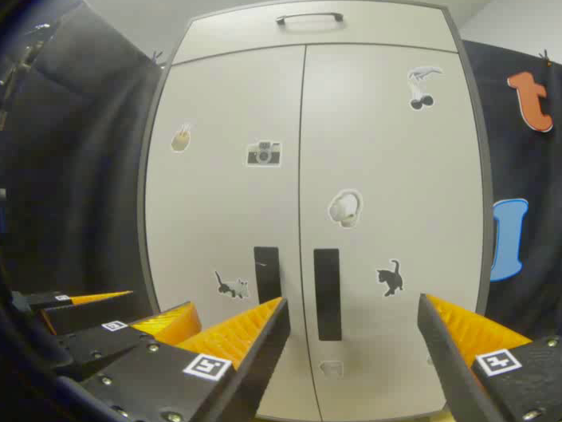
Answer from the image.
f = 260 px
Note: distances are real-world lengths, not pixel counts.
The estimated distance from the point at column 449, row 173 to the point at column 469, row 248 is 12.2 cm.
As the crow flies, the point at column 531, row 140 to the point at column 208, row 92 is 83.2 cm.
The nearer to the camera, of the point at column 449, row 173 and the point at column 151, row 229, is the point at column 449, row 173.
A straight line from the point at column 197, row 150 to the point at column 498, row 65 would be 91.0 cm long.
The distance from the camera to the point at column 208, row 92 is 36.1 cm.
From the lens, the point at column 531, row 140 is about 44.0 cm away.
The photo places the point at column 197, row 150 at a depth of 35.9 cm.
